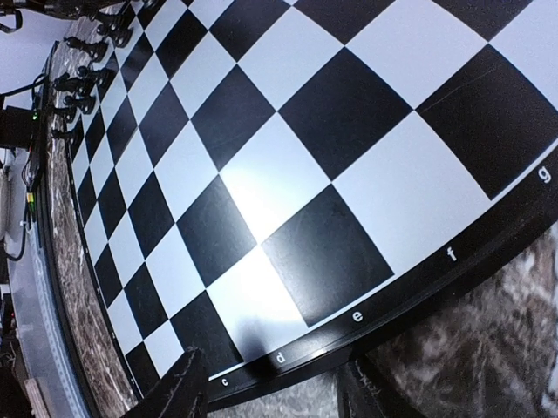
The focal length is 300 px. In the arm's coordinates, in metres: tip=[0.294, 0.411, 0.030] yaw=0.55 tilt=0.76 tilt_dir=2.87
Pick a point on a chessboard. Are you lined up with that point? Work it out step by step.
Chessboard: at (285, 158)
Spot straight below the gripper: (283, 354)
Error right in the image ≈ 0.002 m
Error up in the image ≈ 0.070 m
Image right, in the arm's axes = (cos(yaw), sin(yaw)) = (cos(0.55), sin(0.55)) = (0.853, 0.523)
Image up, in the arm's axes = (-sin(yaw), cos(yaw)) = (-0.523, 0.853)
Move = error right × image right + error up × image up = 0.002 × (0.853, 0.523) + 0.070 × (-0.523, 0.853) = (-0.035, 0.061) m
Target = tip + move = (0.294, 0.411) + (-0.035, 0.061) = (0.259, 0.472) m
Distance to move = √((-0.035)² + 0.061²) = 0.070 m
Lined up (within 0.02 m)? 0.070 ≥ 0.02, so no
